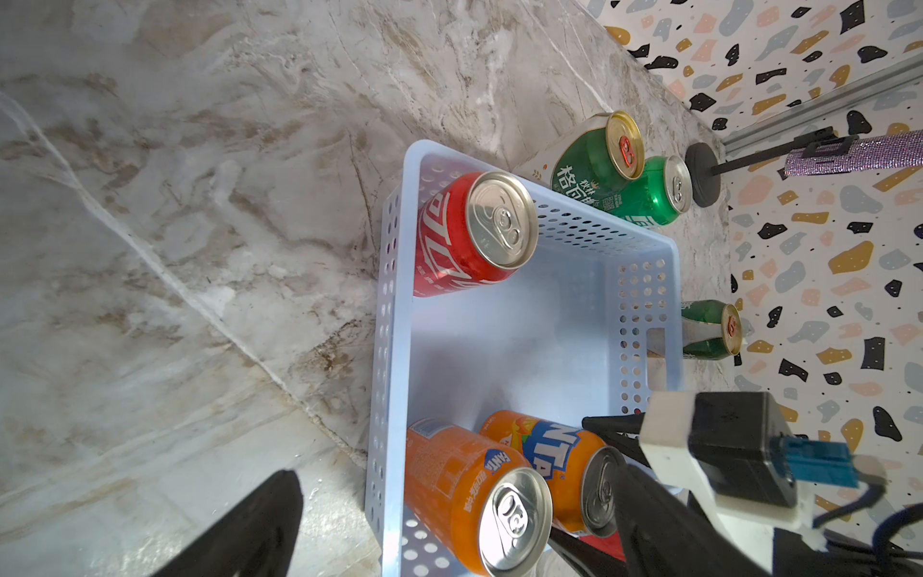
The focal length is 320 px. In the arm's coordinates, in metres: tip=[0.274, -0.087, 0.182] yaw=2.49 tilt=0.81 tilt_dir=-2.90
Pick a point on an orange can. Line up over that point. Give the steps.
Orange can: at (476, 491)
Spot straight below the gripper: (327, 402)
Offset right in the image ≈ 0.056 m
Offset up in the image ≈ -0.035 m
Image right, in the arm's axes = (cos(yaw), sin(yaw)) = (cos(2.49), sin(2.49)) = (-0.795, 0.606)
Image up, in the arm's axes = (-sin(yaw), cos(yaw)) = (-0.606, -0.795)
Move = offset right × image right + offset up × image up = 0.056 × (-0.795, 0.606) + (-0.035) × (-0.606, -0.795) = (-0.023, 0.062) m
Target = tip + move = (0.274, -0.087) + (-0.023, 0.062) = (0.251, -0.025) m
Distance to move = √((-0.023)² + 0.062²) = 0.066 m
Lined up to begin with (within 0.02 m)? 0.066 ≥ 0.02, so no
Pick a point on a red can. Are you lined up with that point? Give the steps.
Red can: at (479, 219)
Spot straight below the gripper: (327, 402)
Offset right in the image ≈ 0.050 m
Offset up in the image ≈ 0.102 m
Image right, in the arm's axes = (cos(yaw), sin(yaw)) = (cos(2.49), sin(2.49)) = (-0.795, 0.606)
Image up, in the arm's axes = (-sin(yaw), cos(yaw)) = (-0.606, -0.795)
Move = offset right × image right + offset up × image up = 0.050 × (-0.795, 0.606) + 0.102 × (-0.606, -0.795) = (-0.102, -0.051) m
Target = tip + move = (0.274, -0.087) + (-0.102, -0.051) = (0.172, -0.138) m
Distance to move = √((-0.102)² + (-0.051)²) = 0.114 m
Lined up (within 0.02 m)? 0.114 ≥ 0.02, so no
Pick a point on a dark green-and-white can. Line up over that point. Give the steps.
Dark green-and-white can: at (713, 335)
Spot straight below the gripper: (327, 402)
Offset right in the image ≈ 0.368 m
Offset up in the image ≈ 0.049 m
Image right, in the arm's axes = (cos(yaw), sin(yaw)) = (cos(2.49), sin(2.49)) = (-0.795, 0.606)
Image up, in the arm's axes = (-sin(yaw), cos(yaw)) = (-0.606, -0.795)
Move = offset right × image right + offset up × image up = 0.368 × (-0.795, 0.606) + 0.049 × (-0.606, -0.795) = (-0.322, 0.184) m
Target = tip + move = (0.274, -0.087) + (-0.322, 0.184) = (-0.048, 0.097) m
Distance to move = √((-0.322)² + 0.184²) = 0.371 m
Lined up to begin with (within 0.02 m)? 0.371 ≥ 0.02, so no
